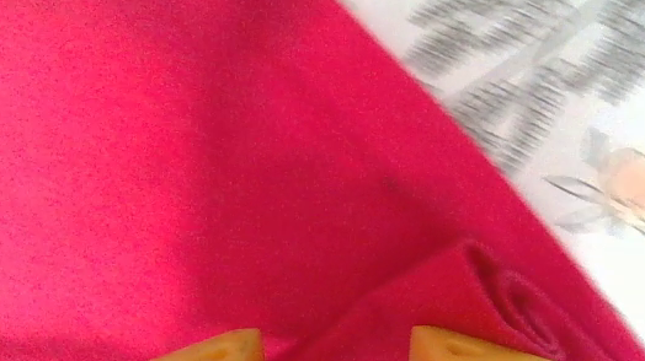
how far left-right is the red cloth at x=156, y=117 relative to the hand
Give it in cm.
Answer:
About 3.7 centimetres left.
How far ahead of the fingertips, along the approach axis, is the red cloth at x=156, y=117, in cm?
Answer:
2.4 centimetres or so.
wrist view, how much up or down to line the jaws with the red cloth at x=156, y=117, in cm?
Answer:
Move 3.9 centimetres up.
